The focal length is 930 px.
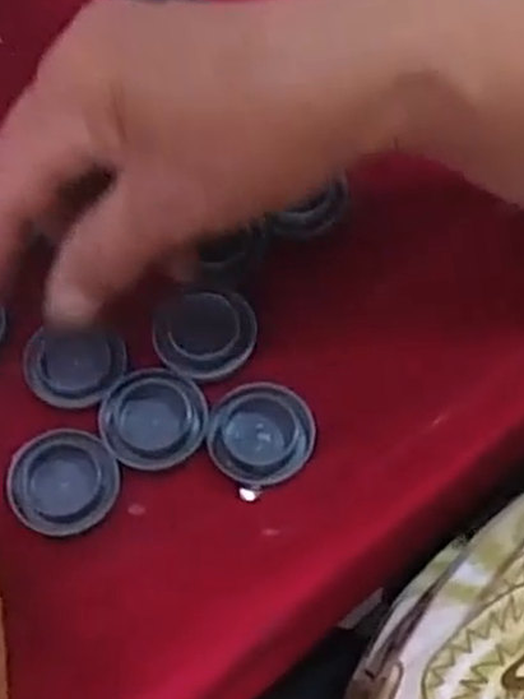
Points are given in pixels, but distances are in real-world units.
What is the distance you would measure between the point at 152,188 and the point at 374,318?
3.60 inches

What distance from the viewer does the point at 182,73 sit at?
255 mm

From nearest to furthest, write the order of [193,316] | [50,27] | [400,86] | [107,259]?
[400,86]
[107,259]
[193,316]
[50,27]

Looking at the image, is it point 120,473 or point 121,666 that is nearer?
point 121,666

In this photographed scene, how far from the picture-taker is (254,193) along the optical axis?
25.3 cm

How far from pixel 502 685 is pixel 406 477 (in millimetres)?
90

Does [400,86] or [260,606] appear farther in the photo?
[260,606]

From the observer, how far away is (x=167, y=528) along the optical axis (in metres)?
0.282

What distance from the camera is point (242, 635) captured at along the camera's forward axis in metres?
0.270

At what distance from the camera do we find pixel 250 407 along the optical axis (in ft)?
0.972

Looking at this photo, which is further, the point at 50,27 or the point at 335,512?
the point at 50,27

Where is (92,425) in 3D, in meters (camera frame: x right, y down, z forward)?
(-0.054, 0.024, 0.295)

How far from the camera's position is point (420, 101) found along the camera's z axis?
0.246 meters

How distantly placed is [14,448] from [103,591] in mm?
56

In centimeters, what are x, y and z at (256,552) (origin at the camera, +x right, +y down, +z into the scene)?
(-0.2, 6.2, 27.7)

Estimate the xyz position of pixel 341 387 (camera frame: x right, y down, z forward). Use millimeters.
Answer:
(26, 12, 300)

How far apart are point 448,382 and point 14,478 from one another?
14.1 centimetres

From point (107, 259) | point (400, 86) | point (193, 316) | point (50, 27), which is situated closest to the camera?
point (400, 86)

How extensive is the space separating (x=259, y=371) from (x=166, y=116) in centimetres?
8.8

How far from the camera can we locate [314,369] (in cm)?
30.2

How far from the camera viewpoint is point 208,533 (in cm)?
28.1

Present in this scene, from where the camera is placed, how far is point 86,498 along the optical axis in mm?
283

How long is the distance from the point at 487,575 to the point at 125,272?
0.142 meters
